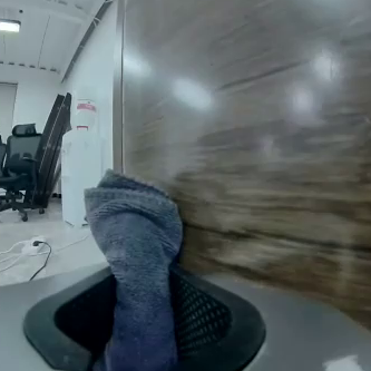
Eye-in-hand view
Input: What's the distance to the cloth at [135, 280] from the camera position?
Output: 7.9 cm
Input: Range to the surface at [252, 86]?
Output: 6.8 cm
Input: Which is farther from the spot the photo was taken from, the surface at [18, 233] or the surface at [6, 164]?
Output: the surface at [6, 164]
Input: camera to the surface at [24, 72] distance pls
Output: 192.3 cm
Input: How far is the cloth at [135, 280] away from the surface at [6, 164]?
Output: 231.2 cm
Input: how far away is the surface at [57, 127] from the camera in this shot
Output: 174.6 cm
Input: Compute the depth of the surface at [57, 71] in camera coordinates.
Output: 242.1 cm
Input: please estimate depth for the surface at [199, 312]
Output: 7.2 cm
